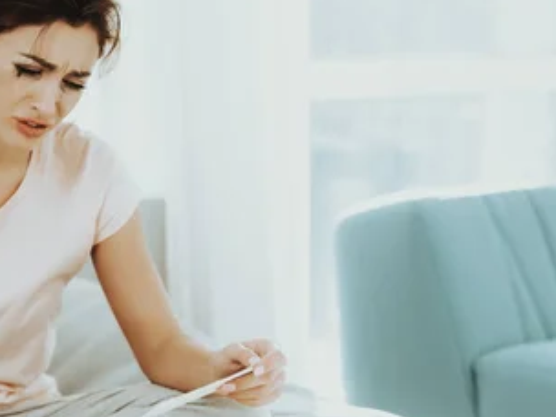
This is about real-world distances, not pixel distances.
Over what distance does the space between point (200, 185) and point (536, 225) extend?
0.75 meters

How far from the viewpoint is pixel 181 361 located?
1795 millimetres

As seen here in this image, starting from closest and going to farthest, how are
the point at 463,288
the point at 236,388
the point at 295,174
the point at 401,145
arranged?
the point at 236,388
the point at 463,288
the point at 295,174
the point at 401,145

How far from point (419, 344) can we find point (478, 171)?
1.37 m

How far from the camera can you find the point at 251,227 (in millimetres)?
3139

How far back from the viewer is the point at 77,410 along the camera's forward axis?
1.77 m

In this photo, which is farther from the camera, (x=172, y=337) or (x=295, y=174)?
(x=295, y=174)

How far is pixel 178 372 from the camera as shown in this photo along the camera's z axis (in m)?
1.79

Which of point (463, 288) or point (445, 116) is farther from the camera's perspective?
point (445, 116)

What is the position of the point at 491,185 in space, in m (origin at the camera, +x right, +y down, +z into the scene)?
(0.46, -0.05, 2.99)

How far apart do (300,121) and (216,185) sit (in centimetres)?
30

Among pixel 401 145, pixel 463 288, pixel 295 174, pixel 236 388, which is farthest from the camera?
pixel 401 145

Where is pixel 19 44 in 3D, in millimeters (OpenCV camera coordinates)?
(-325, -206, 1700)

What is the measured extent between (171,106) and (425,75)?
94cm

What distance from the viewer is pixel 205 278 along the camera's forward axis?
3104mm

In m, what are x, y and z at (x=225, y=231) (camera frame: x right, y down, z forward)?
(-0.12, 0.05, 3.11)

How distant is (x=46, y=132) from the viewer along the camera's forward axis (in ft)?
5.66

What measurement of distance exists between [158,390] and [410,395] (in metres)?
1.05

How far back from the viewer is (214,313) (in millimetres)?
3108

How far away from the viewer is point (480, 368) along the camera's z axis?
2.65 meters

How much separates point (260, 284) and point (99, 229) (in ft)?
4.28

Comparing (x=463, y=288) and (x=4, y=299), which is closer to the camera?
(x=4, y=299)

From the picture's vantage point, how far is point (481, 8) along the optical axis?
394 centimetres
